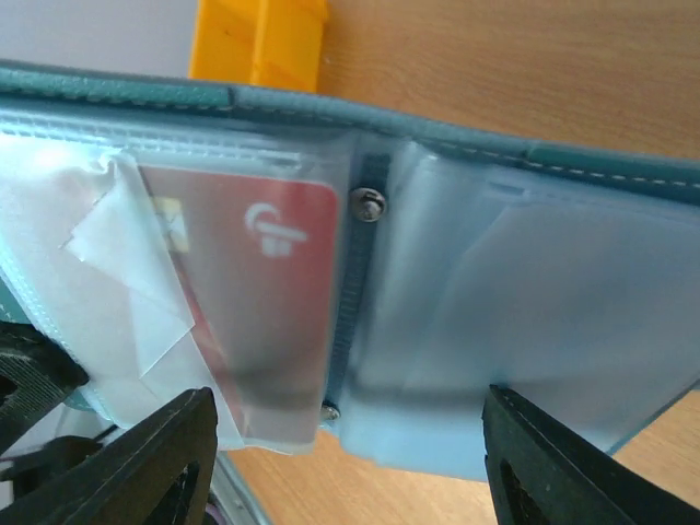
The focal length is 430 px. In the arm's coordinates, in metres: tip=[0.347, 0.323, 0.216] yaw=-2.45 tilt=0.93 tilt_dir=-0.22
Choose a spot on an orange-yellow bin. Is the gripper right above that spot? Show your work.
Orange-yellow bin: pixel (258, 43)
Spot straight below the gripper: (369, 409)
Error right in the picture ≈ -0.189 m
Error up in the picture ≈ 0.271 m
Picture right, in the arm's axes = (cos(yaw), sin(yaw)) = (cos(-2.45), sin(-2.45)) = (-0.770, -0.638)
Picture up, in the arm's axes = (-sin(yaw), cos(yaw)) = (0.638, -0.770)
Move = error right * picture right + error up * picture up = -0.189 * (-0.770, -0.638) + 0.271 * (0.638, -0.770) = (0.318, -0.088) m
Goal = tip + move = (0.347, 0.323) + (0.318, -0.088) = (0.665, 0.235) m
Length of the move = sqrt(0.318^2 + (-0.088)^2) = 0.330 m
Lined up (within 0.02 m)? 0.330 >= 0.02, so no
